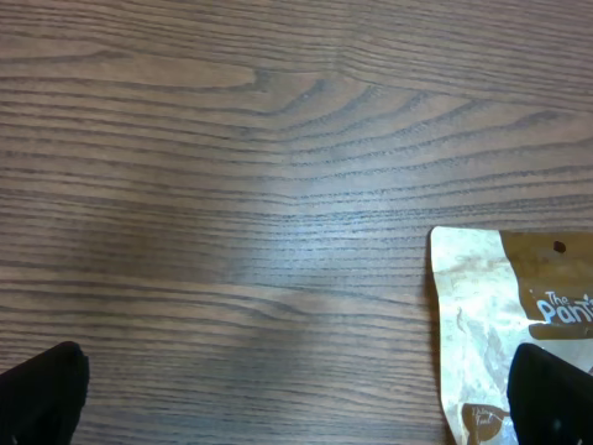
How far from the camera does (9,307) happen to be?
0.21 m

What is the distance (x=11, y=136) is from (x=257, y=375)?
0.612 feet

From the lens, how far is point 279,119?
0.23m

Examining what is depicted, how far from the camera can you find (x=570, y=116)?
0.826 ft

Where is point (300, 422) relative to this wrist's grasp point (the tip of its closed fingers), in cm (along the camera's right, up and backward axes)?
(0.4, -7.7, -12.6)

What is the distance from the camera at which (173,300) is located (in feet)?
0.71

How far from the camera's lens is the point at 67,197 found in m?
0.22

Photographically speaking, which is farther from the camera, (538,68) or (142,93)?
(538,68)

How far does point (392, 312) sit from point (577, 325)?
103 mm

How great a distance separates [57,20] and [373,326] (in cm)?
24.8

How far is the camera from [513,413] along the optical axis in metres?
0.09

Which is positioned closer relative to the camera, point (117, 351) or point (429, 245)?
point (117, 351)

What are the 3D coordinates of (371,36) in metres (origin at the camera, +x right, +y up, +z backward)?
(0.045, 0.112, -0.241)

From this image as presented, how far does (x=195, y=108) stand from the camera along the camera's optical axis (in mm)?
226

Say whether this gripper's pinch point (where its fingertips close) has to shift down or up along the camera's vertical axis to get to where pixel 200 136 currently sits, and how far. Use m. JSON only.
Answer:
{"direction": "up", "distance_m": 0.082}

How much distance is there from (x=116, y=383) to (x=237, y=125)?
155 mm

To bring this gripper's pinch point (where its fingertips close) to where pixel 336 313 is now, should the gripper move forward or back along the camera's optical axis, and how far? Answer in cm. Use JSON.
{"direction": "forward", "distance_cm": 13.2}

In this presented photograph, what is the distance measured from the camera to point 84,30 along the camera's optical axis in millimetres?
223

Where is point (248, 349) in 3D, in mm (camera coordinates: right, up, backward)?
(-26, -70, -221)

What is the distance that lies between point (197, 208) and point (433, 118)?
14.9cm

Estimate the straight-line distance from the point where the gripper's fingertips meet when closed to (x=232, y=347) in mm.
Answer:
134

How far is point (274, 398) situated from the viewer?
0.22 m

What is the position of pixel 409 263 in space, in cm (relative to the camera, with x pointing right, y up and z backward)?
(6.6, -2.4, -23.4)

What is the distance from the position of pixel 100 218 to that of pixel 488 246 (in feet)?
0.73
